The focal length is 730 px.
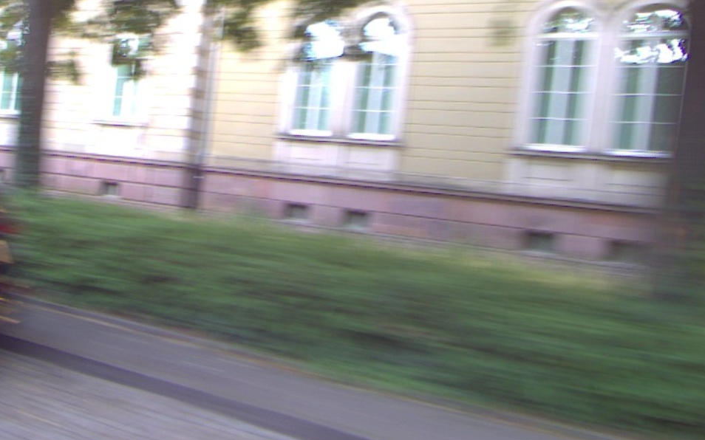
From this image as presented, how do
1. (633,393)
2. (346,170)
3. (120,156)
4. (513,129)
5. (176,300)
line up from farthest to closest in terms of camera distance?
(120,156) → (346,170) → (513,129) → (176,300) → (633,393)

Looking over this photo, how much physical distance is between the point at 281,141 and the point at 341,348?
15.0 m

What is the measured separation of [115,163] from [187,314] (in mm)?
16534

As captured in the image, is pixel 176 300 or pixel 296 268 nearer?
pixel 296 268

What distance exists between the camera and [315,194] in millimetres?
19595

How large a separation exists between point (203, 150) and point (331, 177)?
13.9 ft

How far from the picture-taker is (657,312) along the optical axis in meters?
4.92

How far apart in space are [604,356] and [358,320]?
5.84 feet

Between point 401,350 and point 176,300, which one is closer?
point 401,350

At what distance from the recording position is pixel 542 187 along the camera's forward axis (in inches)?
692

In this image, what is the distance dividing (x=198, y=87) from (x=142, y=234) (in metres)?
15.1

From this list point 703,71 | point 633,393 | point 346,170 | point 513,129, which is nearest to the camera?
point 633,393

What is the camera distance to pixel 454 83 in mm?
18489

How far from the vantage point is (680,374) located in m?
4.78

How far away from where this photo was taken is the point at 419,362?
5435mm

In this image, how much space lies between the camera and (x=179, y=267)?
21.3 ft

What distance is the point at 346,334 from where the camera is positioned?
18.6ft

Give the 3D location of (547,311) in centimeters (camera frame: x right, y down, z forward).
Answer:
(141, 65, 564)

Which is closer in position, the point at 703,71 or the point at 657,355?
the point at 657,355

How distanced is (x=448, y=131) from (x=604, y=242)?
14.3 feet

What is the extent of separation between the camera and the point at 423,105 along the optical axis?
1874cm

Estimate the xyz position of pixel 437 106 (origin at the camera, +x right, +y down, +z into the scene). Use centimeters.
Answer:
(207, -272, 1861)

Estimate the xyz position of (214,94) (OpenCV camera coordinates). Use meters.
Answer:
(-4.05, -3.54, 21.07)
